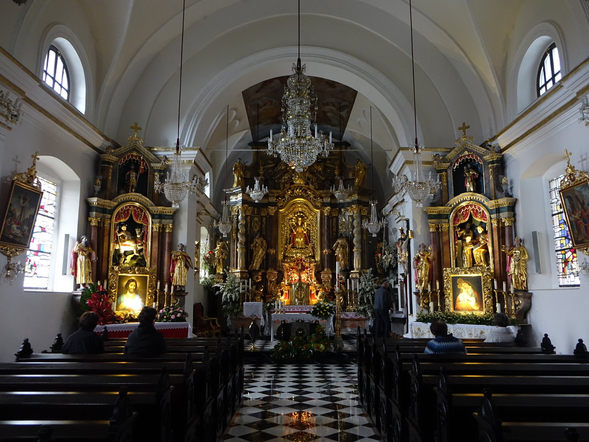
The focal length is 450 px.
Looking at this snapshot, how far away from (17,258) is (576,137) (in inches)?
411

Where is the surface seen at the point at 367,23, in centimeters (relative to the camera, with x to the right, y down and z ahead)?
(203, -546, 1254)

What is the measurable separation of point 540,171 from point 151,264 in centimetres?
974

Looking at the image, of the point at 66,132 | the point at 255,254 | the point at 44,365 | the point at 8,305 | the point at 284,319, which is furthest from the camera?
the point at 255,254

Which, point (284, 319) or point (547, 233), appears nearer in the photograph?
point (547, 233)

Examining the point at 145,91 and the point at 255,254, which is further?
the point at 255,254

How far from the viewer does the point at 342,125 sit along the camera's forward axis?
18.4 metres

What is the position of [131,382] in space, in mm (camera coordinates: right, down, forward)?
(-1307, 1299, 3637)

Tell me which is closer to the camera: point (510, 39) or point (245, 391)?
point (245, 391)

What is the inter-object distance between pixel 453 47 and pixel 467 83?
1.23 metres

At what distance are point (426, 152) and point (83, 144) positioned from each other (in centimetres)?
883

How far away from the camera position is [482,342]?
7992mm

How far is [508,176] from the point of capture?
11.3 metres

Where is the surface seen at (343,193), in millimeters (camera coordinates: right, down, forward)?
(1729, -972, 15867)

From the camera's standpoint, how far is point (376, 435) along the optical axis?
18.4 feet

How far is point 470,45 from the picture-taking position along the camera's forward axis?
11523mm

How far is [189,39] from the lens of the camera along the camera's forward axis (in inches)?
493

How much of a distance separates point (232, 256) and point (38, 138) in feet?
31.8

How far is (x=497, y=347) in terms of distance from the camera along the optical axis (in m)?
6.23

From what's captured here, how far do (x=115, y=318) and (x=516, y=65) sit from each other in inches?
442

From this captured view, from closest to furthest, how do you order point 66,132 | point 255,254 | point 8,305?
point 8,305
point 66,132
point 255,254

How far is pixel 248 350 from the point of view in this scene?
37.8ft

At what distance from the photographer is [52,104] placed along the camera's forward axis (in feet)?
29.9
